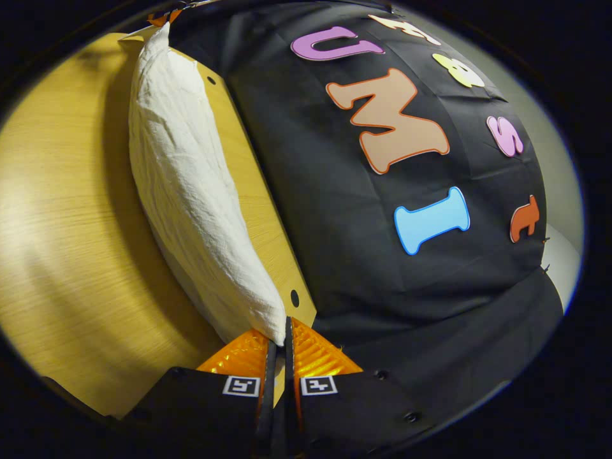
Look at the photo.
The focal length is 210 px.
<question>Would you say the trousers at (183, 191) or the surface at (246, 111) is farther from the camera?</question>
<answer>the surface at (246, 111)</answer>
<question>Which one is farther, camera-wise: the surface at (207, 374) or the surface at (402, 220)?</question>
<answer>the surface at (402, 220)</answer>
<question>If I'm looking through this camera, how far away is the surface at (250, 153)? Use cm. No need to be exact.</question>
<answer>about 63 centimeters</answer>
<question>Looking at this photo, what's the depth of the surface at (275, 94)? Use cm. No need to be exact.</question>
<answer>about 57 centimeters</answer>
